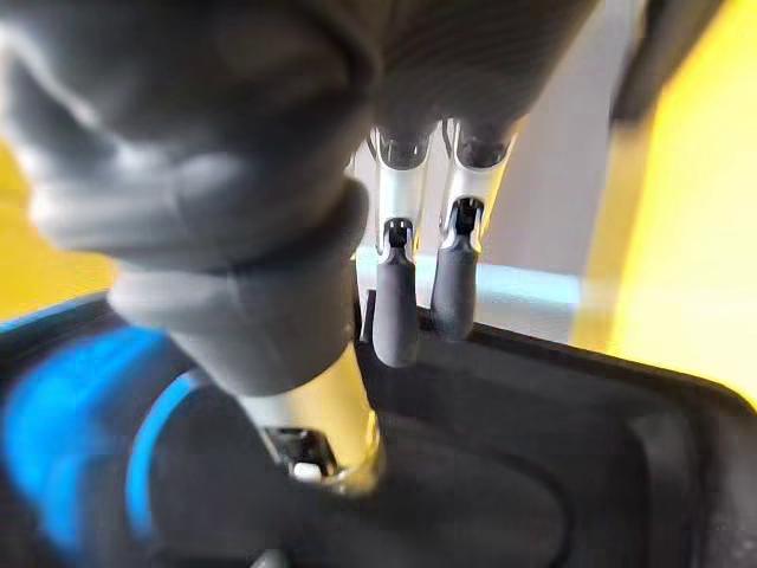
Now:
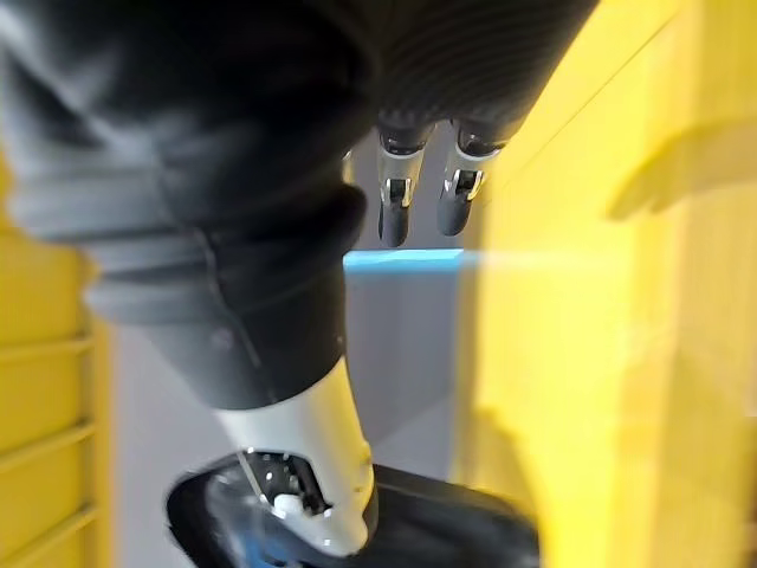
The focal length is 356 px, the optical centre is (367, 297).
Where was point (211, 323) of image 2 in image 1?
on the gripper
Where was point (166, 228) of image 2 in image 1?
on the gripper
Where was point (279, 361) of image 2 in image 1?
on the gripper
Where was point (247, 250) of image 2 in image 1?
on the gripper
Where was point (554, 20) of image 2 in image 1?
on the gripper
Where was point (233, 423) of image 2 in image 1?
on the gripper
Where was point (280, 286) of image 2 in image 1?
on the gripper
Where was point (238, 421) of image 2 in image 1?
on the gripper
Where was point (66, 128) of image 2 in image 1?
on the gripper
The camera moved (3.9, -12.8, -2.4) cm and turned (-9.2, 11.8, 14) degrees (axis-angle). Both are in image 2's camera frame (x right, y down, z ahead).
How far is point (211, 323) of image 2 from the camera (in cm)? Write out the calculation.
In image 1: it moves with the camera, so can't triangulate
Depth ≈ 7.0 cm
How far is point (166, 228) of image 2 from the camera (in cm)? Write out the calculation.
In image 1: it moves with the camera, so can't triangulate
Depth ≈ 5.6 cm
